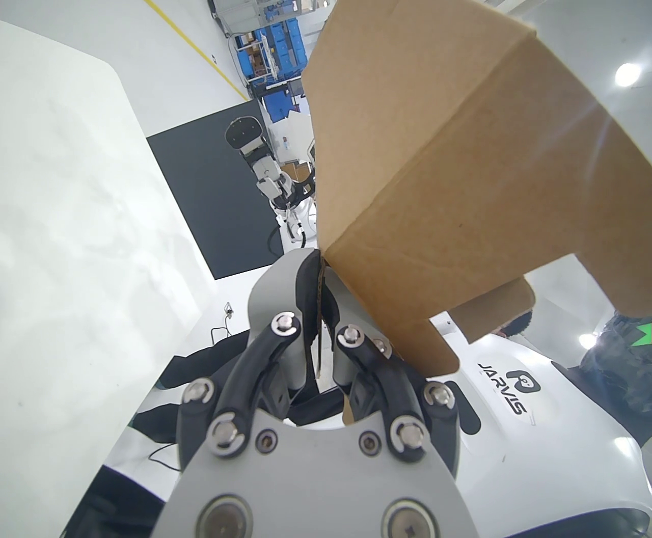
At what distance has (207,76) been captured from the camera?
3121 mm

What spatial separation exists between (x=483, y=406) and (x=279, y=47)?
26.601 ft

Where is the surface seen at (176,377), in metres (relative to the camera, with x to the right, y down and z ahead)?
(-0.665, 0.496, 1.115)

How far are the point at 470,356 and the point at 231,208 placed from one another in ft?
3.705

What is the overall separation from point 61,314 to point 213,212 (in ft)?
3.105

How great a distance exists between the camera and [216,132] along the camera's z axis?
103.8 centimetres

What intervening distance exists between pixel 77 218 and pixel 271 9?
272.80 inches

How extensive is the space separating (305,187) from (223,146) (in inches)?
31.51

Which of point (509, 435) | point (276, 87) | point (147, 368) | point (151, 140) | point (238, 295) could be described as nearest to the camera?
point (509, 435)

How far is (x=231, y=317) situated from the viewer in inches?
86.09

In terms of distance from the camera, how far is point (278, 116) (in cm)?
678.3

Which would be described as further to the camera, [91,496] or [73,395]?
[91,496]

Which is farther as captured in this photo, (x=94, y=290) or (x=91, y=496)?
(x=91, y=496)

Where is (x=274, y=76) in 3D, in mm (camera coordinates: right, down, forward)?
(-1103, -4982, 5978)

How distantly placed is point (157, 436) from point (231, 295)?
1455 millimetres

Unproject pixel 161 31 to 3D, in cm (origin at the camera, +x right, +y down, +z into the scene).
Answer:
(-149.2, -228.1, 209.3)

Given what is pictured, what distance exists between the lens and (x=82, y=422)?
28.6 centimetres

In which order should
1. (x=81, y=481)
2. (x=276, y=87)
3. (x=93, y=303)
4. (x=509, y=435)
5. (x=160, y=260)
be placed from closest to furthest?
(x=509, y=435) → (x=81, y=481) → (x=93, y=303) → (x=160, y=260) → (x=276, y=87)

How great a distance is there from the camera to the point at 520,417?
9.42 inches

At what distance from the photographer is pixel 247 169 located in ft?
3.612

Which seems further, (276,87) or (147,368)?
(276,87)

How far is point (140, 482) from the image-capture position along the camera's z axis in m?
0.636

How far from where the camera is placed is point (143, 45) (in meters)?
1.776
